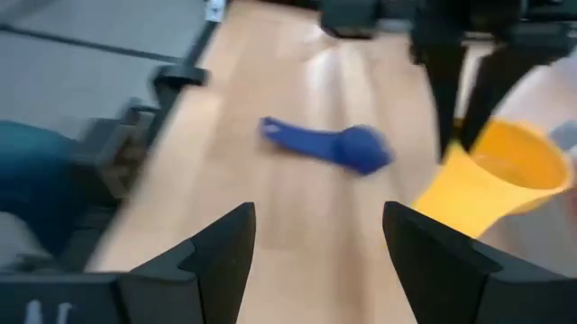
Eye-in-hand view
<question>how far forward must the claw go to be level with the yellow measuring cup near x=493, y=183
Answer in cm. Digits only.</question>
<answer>4.6</answer>
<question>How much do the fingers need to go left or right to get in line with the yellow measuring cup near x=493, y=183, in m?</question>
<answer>0.098 right</answer>
